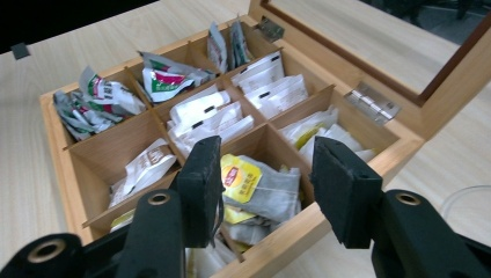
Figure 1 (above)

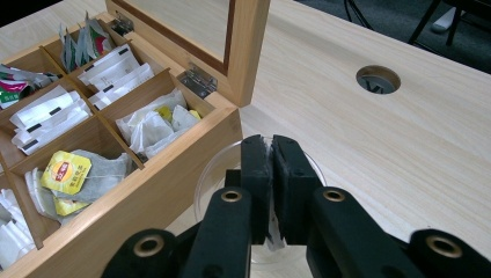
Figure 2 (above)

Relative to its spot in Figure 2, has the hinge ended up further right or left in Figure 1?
right
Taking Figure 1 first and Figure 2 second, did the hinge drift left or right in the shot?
left
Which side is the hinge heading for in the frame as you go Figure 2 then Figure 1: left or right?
right
